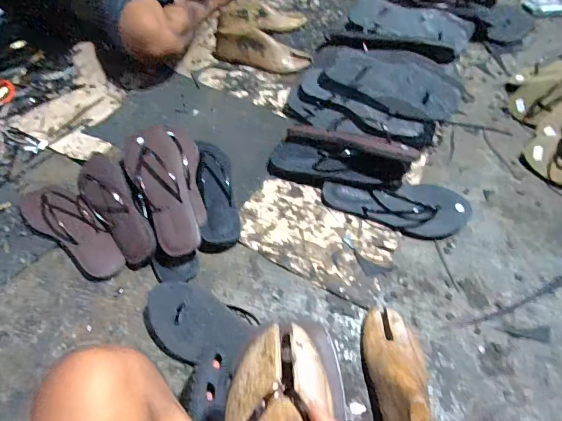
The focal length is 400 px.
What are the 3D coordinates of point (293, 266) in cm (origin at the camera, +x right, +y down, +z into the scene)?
(2.0, 9.4, 67.4)

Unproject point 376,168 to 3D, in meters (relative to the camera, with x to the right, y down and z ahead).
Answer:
(0.170, -0.075, 0.735)

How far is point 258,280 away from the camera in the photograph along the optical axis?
2.171 feet

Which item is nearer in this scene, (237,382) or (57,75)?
(237,382)

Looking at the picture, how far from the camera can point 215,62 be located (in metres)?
1.024

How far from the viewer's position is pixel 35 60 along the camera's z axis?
956 millimetres

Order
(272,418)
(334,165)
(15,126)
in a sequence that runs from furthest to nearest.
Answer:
(15,126) > (334,165) > (272,418)

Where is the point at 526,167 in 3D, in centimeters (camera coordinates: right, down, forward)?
(48.0, -8.5, 82.6)

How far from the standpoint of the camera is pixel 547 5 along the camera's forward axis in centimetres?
114.5

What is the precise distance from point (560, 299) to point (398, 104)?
42.3cm

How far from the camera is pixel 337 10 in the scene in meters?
1.127

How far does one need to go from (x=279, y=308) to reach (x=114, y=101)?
0.624 m

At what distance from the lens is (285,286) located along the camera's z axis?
657 millimetres

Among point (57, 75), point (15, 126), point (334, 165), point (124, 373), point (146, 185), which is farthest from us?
point (57, 75)

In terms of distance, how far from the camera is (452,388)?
58.5 cm

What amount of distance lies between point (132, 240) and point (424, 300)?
49.3 cm

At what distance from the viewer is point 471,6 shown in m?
0.998

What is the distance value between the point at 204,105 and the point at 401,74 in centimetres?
42.8

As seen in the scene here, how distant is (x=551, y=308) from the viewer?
662 mm

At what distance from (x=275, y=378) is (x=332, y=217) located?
17.85 inches

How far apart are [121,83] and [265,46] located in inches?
14.18

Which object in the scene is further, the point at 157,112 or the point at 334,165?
the point at 157,112
